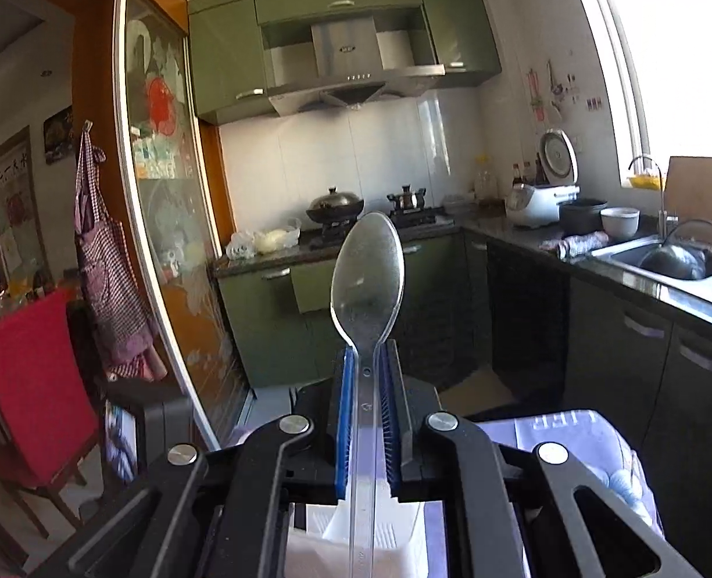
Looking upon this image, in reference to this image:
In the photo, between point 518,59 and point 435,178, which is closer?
point 518,59

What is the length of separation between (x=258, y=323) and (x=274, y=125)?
1243 mm

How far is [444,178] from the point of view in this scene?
2246 mm

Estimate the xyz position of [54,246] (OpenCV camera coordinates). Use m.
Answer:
(-2.479, -0.307, 2.146)

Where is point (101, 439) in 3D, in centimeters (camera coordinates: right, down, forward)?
(-16.6, 10.1, 17.5)

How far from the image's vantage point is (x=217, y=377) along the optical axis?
1.579m

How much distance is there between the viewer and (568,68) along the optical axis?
1231 mm

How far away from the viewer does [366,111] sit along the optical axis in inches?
82.29

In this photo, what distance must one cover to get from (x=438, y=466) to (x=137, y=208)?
128.8 centimetres

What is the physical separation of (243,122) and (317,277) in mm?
1208

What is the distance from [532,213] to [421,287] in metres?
0.698

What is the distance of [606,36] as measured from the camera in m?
0.966

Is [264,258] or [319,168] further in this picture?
[319,168]

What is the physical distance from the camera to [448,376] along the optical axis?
1.906 meters

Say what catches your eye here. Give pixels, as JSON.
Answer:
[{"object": "white holder", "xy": [399, 577]}, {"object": "clear plastic spoon", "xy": [368, 275]}]

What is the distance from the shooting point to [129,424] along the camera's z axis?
0.154 metres

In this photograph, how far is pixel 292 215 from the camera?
2224 mm

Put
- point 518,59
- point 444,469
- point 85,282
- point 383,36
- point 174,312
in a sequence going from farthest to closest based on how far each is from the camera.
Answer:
point 383,36, point 518,59, point 174,312, point 85,282, point 444,469
